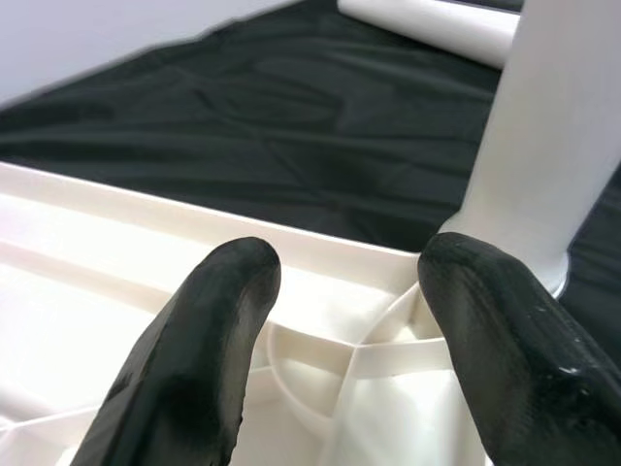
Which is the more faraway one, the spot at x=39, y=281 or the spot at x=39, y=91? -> the spot at x=39, y=91
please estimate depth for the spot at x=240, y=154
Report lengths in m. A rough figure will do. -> approx. 0.33 m
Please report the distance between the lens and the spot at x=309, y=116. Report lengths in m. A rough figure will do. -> approx. 0.36 m
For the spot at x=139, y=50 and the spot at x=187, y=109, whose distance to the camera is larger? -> the spot at x=139, y=50
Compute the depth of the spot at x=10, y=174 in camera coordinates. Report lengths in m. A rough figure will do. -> approx. 0.28 m
